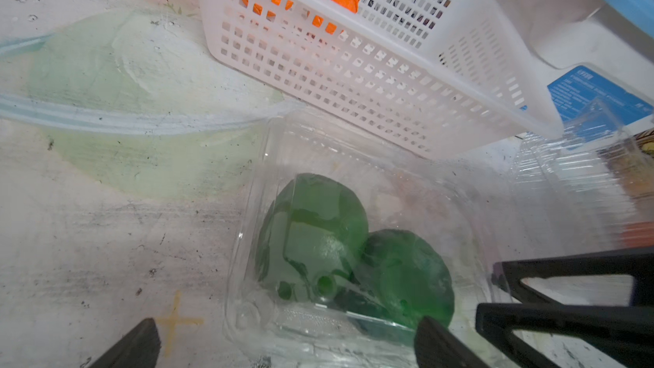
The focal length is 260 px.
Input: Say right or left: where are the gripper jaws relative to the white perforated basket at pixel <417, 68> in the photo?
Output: left
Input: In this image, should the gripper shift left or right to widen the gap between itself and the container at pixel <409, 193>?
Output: left
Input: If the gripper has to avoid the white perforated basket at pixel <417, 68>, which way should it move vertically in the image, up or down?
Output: down
